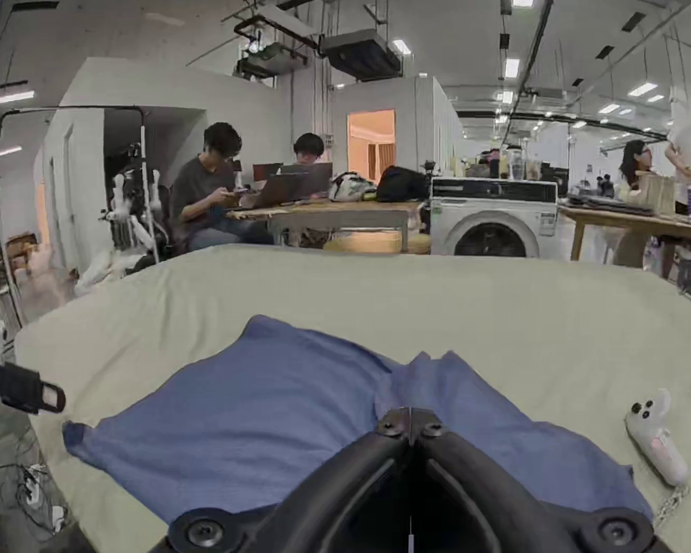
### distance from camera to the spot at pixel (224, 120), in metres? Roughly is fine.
roughly 4.79 m

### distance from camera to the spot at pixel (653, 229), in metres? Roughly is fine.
roughly 0.83 m

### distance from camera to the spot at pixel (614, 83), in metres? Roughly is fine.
roughly 4.39 m

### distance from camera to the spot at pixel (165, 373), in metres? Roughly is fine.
roughly 0.44 m

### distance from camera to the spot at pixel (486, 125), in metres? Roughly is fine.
roughly 7.05 m

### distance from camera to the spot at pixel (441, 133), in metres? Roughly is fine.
roughly 6.15 m

